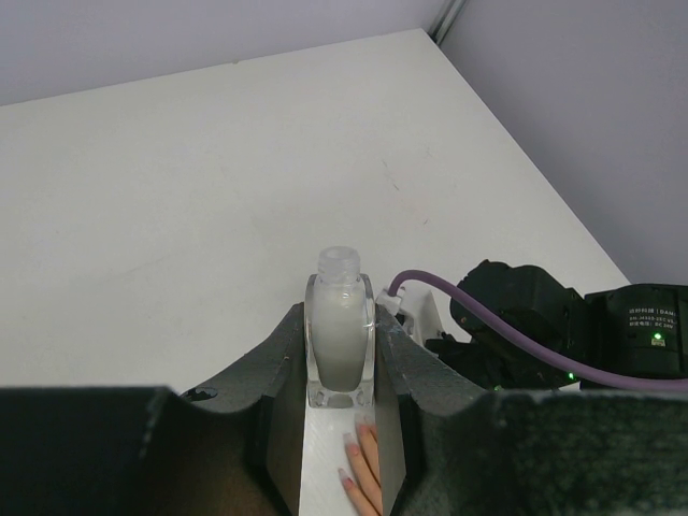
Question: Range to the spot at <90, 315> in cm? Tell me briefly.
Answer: About 42.4 cm.

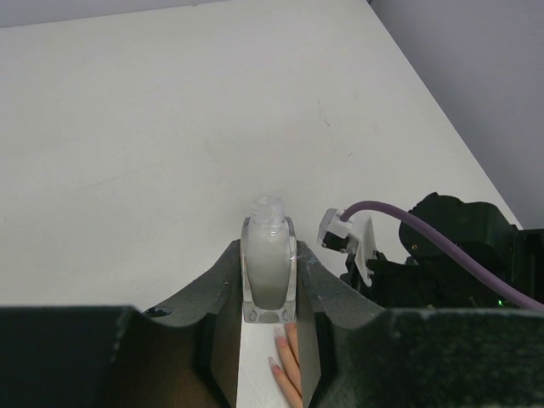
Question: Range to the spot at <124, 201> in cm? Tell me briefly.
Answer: About 42.3 cm.

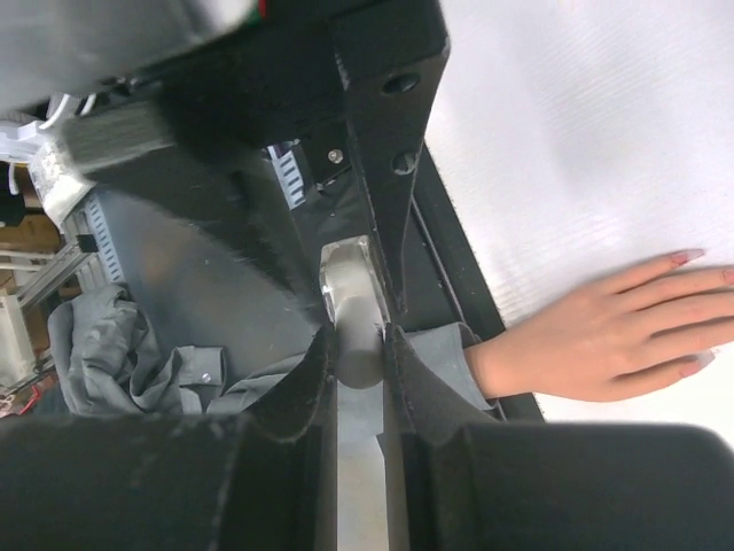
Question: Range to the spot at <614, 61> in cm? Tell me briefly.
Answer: About 32.3 cm.

